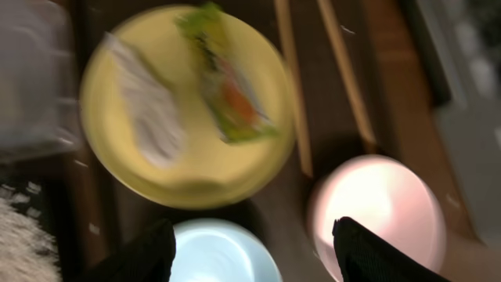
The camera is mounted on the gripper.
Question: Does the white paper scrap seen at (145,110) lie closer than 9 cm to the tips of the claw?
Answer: no

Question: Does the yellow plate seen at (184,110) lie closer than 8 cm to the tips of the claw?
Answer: no

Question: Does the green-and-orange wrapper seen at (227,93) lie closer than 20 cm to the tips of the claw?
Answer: yes

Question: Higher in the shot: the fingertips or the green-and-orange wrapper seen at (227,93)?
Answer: the green-and-orange wrapper seen at (227,93)

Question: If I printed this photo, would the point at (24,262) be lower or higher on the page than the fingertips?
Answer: lower

